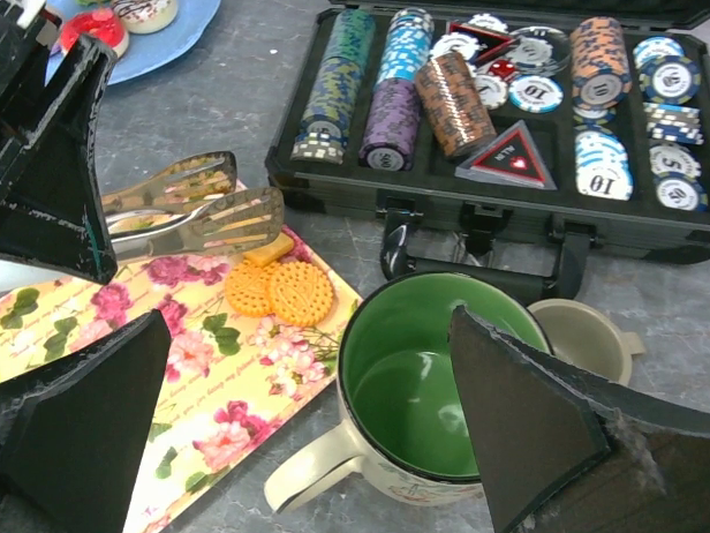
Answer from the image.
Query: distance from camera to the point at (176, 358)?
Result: 0.341 m
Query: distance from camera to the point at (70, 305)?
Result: 0.362 m
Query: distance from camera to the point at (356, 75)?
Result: 0.409 m
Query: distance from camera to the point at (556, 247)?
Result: 0.390 m
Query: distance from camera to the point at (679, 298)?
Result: 0.376 m
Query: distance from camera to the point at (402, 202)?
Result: 0.359 m
